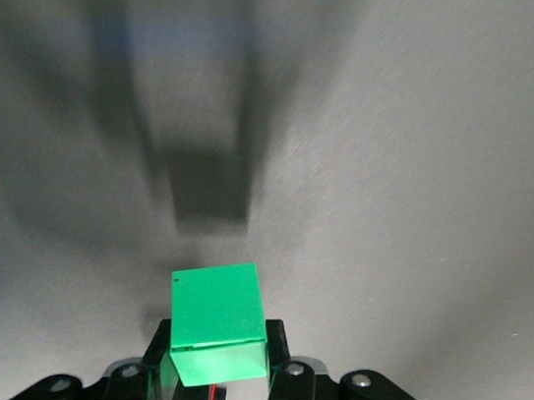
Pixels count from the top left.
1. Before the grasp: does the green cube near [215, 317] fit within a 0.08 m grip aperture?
Yes
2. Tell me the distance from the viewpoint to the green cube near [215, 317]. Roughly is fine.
0.14 m
